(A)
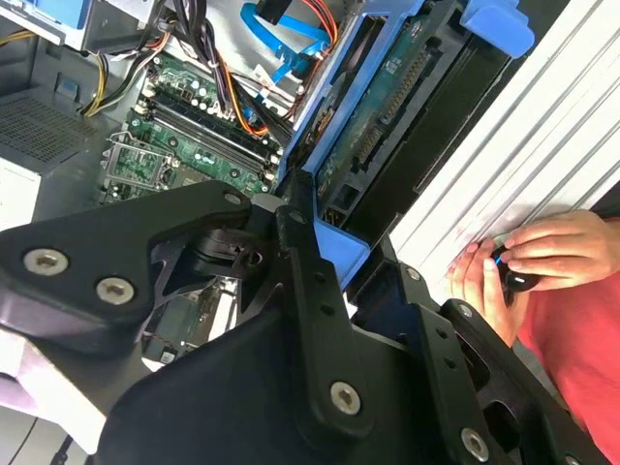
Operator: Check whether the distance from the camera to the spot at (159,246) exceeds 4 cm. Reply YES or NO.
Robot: YES
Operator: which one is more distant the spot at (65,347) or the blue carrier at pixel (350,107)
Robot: the blue carrier at pixel (350,107)
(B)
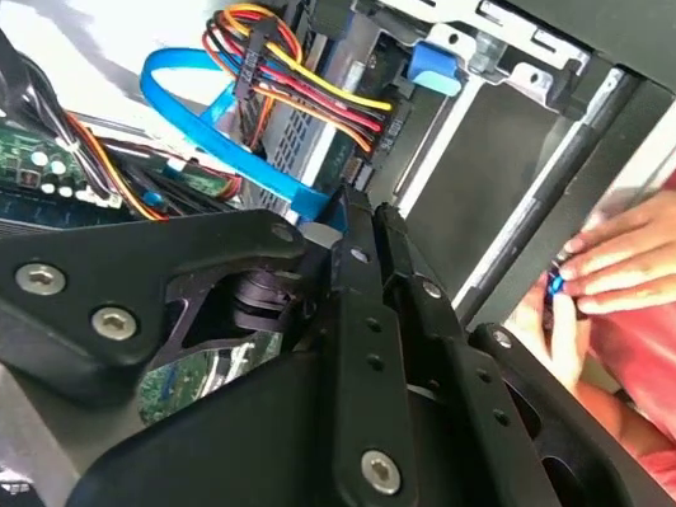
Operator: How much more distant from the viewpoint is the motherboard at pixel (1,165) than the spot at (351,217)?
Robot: approx. 13.9 cm
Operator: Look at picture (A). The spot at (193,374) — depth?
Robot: approx. 6.3 cm
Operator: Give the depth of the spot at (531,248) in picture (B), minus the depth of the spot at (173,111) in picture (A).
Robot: -20.1 cm
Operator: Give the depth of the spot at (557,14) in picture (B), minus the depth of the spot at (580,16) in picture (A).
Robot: -23.5 cm
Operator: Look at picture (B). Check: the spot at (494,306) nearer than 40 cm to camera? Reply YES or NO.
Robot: YES
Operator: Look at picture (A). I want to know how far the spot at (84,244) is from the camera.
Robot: approx. 7.1 cm
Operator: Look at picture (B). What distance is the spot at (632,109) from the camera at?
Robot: approx. 17.2 cm
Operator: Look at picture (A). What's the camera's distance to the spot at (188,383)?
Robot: approx. 6.1 cm
